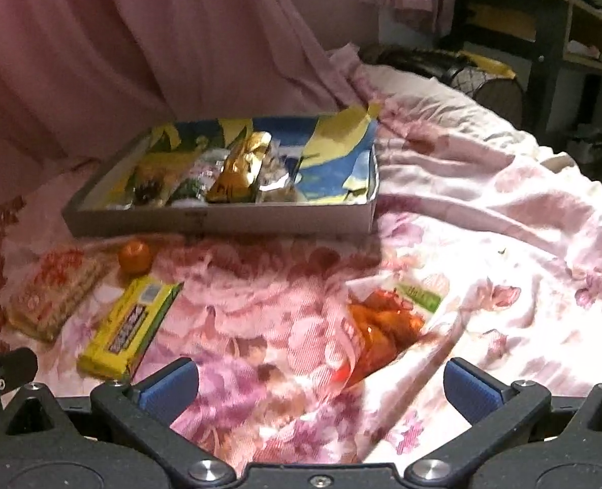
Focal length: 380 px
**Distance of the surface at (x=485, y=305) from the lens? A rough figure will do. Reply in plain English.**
The camera is separated from the surface at (x=485, y=305) by 30 centimeters.

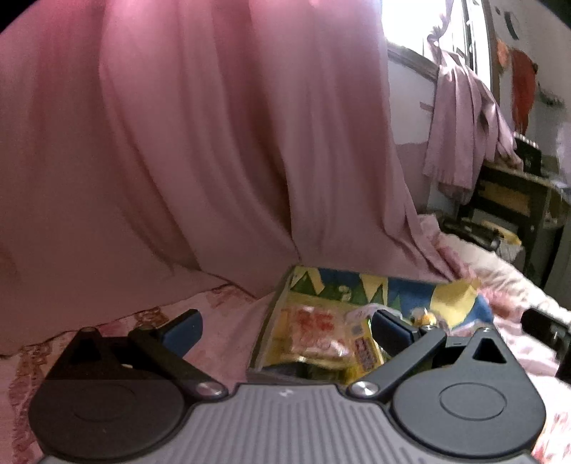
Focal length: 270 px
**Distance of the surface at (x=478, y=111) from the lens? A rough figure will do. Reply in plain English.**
The camera is separated from the surface at (x=478, y=111) by 62 centimeters.

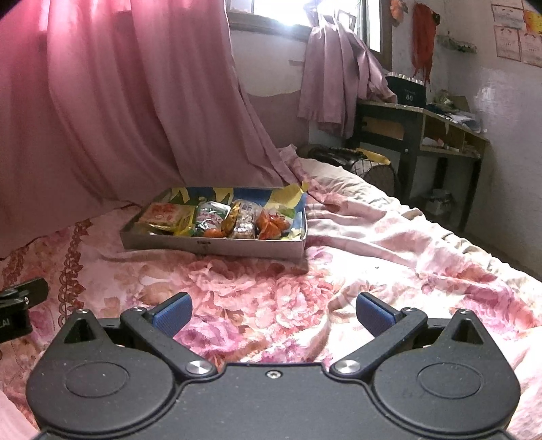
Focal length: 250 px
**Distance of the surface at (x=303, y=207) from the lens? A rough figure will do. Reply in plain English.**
The camera is separated from the surface at (x=303, y=207) by 53 centimeters.

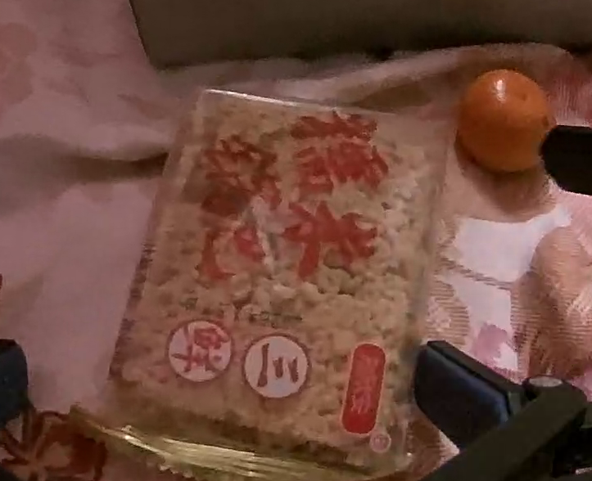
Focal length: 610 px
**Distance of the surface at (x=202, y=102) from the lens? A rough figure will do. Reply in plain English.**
The camera is separated from the surface at (x=202, y=102) by 17 centimeters.

